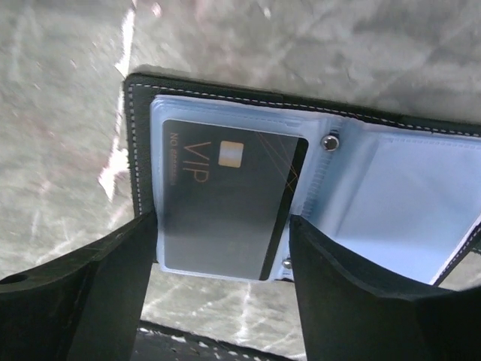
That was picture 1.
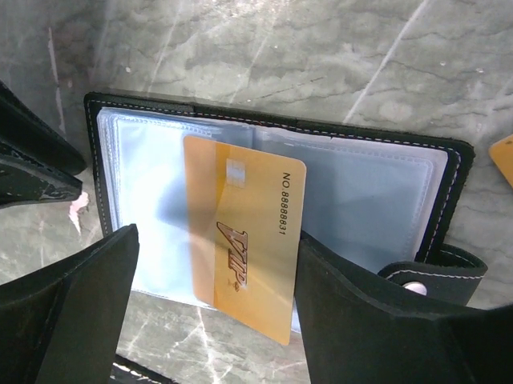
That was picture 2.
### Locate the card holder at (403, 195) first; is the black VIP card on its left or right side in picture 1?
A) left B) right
A

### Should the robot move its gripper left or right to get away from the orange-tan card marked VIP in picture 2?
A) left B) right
A

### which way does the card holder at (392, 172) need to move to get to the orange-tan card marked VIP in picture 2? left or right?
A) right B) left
B

